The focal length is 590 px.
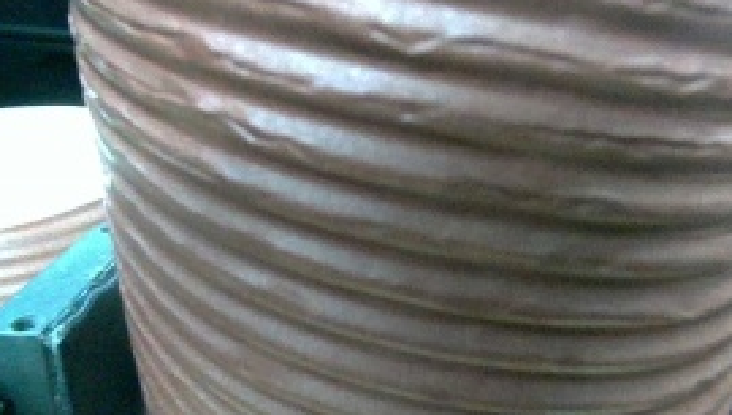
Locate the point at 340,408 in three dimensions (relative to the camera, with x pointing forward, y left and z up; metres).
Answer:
(0.050, 0.002, -0.017)

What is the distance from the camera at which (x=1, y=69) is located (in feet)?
3.918

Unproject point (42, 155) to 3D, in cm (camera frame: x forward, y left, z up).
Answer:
(14.6, 8.1, 1.3)

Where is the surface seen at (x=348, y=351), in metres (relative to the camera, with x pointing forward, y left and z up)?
(0.048, 0.001, -0.012)

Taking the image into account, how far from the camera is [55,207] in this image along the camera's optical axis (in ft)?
0.407

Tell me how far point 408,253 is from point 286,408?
19 millimetres

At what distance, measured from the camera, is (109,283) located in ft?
0.239

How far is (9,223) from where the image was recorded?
0.395ft

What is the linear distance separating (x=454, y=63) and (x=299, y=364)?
27 mm

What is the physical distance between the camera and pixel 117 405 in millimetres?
75

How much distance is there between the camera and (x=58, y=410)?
0.065 m

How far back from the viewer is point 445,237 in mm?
44

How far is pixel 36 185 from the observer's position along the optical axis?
0.433 ft

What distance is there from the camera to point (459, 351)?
0.047 meters
